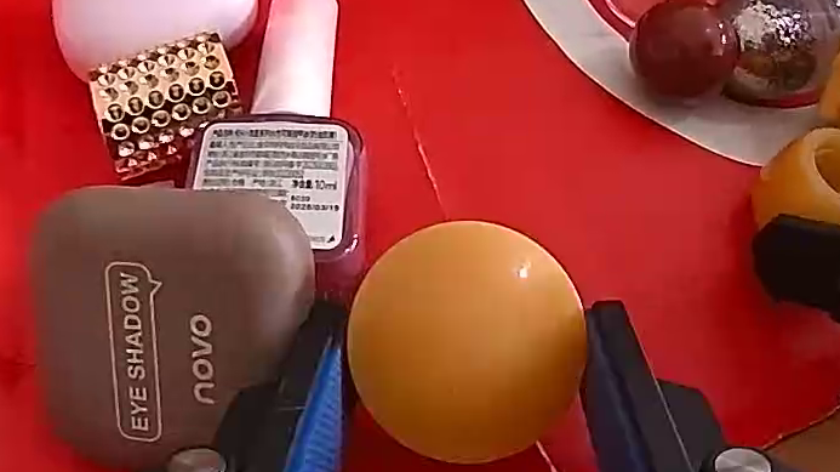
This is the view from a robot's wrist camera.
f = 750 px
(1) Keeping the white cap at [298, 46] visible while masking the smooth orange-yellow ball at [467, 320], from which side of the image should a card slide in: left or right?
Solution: right
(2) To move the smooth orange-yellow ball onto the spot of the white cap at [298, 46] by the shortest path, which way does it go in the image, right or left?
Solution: left
